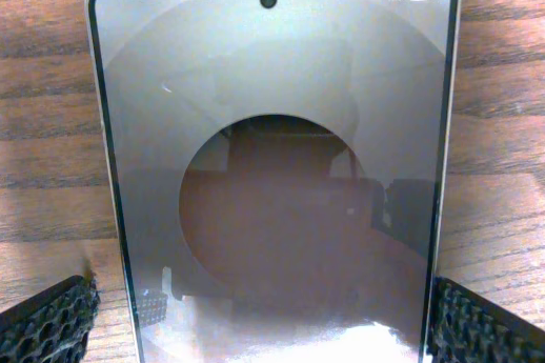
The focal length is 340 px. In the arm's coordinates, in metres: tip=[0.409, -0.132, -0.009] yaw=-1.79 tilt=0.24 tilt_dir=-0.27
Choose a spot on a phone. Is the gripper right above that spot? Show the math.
Phone: pixel (276, 87)
Spot straight below the gripper: (257, 297)
Gap right in the picture ≈ 0.004 m
Gap up in the picture ≈ 0.056 m
Picture right, in the arm's axes = (cos(yaw), sin(yaw)) = (cos(-1.79), sin(-1.79)) = (-0.217, -0.976)
Picture up, in the arm's axes = (-sin(yaw), cos(yaw)) = (0.976, -0.217)
Move = gap right · picture right + gap up · picture up = 0.004 · (-0.217, -0.976) + 0.056 · (0.976, -0.217) = (0.054, -0.016) m
Goal = tip + move = (0.409, -0.132) + (0.054, -0.016) = (0.463, -0.148) m
Length of the move = √(0.054² + (-0.016)²) = 0.056 m
Lined up (within 0.02 m)? 0.056 ≥ 0.02, so no
